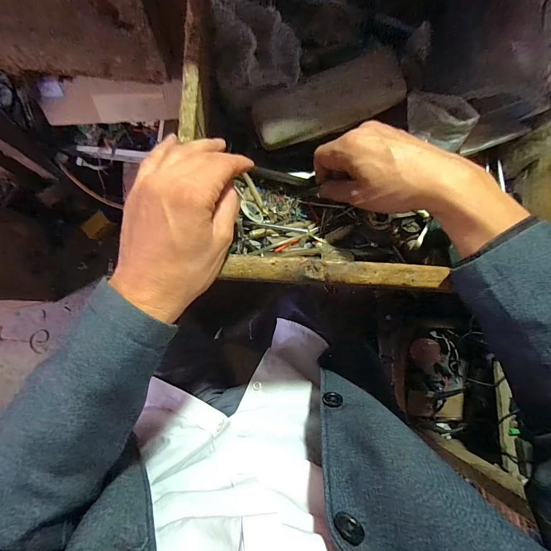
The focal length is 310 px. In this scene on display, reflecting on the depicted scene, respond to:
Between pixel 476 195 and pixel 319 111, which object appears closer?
pixel 476 195

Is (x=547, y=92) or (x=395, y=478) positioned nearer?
(x=395, y=478)

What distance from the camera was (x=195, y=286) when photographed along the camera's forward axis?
232mm

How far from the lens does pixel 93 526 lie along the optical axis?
0.733ft

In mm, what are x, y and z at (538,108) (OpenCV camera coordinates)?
(277, -176, 330)

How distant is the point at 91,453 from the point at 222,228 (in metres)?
0.188

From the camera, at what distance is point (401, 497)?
21.9cm

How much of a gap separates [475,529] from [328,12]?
1.453 feet

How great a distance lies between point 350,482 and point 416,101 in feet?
1.189

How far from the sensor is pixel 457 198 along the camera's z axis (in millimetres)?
245

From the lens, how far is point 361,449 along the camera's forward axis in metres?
0.271

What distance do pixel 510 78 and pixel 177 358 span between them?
522mm

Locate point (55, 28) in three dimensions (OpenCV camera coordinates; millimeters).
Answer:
(-221, -248, 314)

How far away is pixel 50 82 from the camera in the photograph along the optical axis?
22.66 inches

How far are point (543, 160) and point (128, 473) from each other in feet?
1.738

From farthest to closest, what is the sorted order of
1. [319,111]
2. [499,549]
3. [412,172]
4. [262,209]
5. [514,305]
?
[262,209], [319,111], [412,172], [514,305], [499,549]

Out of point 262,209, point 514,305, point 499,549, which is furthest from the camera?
point 262,209

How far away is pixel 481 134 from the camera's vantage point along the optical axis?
0.352 m

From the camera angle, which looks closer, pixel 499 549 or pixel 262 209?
pixel 499 549

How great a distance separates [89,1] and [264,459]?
0.474m

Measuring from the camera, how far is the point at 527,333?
234mm

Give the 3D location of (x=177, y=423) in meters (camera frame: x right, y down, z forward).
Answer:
(-0.126, 0.190, 0.402)

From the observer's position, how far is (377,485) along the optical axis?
0.769 ft
